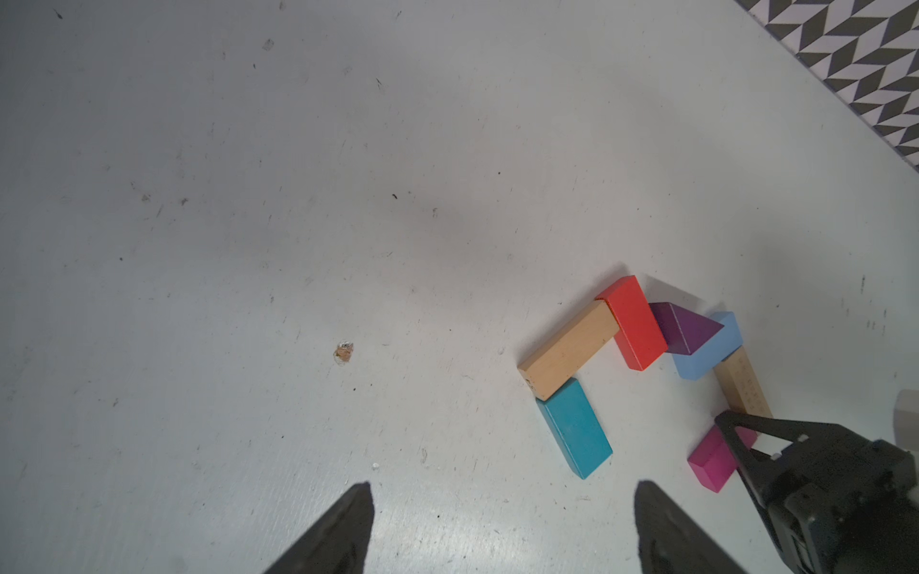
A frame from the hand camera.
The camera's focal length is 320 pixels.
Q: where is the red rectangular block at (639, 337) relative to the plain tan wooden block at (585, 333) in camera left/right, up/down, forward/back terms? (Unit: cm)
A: Right 4.4 centimetres, down 0.4 centimetres, forward 1.3 centimetres.
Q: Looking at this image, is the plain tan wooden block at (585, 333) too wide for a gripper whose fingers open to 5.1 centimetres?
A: No.
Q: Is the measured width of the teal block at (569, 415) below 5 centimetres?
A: Yes.
